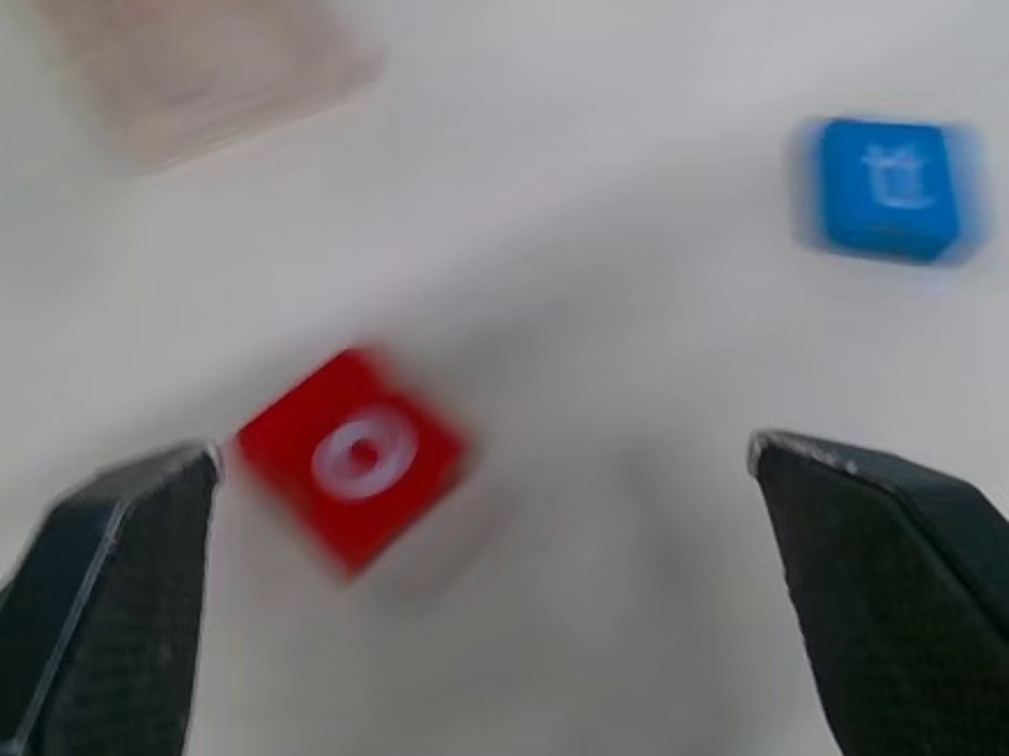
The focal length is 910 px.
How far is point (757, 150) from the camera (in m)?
0.186
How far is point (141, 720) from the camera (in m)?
0.073
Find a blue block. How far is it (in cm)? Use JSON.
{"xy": [888, 182], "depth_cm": 17.5}
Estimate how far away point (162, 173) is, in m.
0.182
